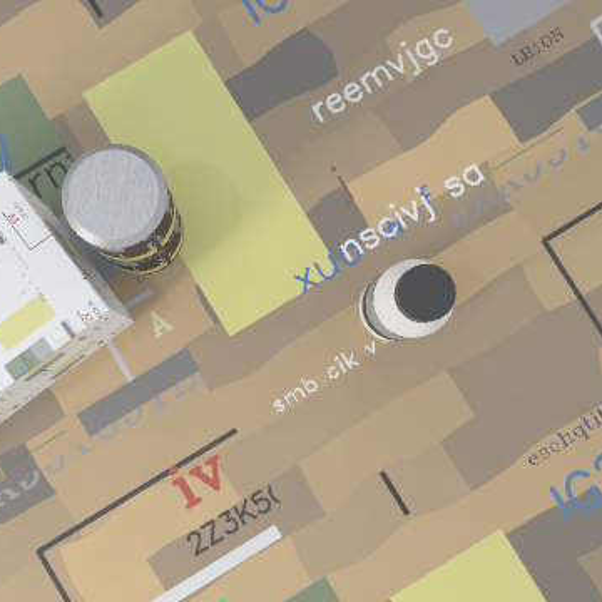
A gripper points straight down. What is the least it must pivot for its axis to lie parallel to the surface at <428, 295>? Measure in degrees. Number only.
90
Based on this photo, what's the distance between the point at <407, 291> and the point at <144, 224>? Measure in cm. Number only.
14
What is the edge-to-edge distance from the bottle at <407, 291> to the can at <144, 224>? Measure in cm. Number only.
12
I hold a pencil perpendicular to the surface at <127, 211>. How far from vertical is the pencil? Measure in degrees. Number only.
0
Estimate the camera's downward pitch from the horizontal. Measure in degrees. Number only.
84
